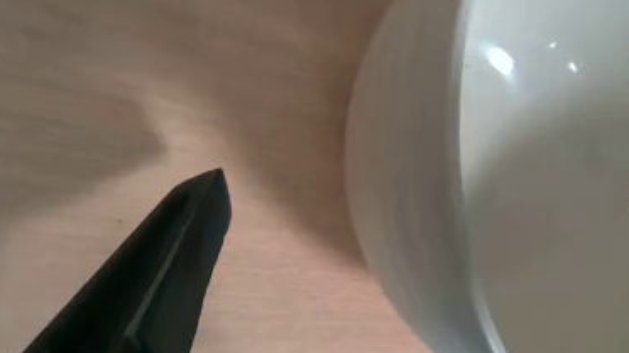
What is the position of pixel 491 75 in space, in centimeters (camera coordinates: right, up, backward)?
(5.9, 3.4, -17.8)

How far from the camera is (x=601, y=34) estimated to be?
6.53 inches

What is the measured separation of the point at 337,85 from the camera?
0.146 metres

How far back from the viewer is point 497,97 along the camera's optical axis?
0.593 feet

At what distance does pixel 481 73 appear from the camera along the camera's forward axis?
0.176 meters

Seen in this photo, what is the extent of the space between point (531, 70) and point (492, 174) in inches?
1.48

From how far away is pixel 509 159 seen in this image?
18.6 cm

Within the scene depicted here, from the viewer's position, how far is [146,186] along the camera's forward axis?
117mm

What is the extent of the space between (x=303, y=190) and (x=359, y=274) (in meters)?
0.032

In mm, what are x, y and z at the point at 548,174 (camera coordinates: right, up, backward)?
(83, 1, -185)

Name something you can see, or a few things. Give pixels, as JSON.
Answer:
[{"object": "bowl", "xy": [584, 188]}]

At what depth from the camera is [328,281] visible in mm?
148

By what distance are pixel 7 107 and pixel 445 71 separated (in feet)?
0.249

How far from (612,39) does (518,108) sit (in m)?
0.037

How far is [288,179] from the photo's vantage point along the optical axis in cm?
13.8
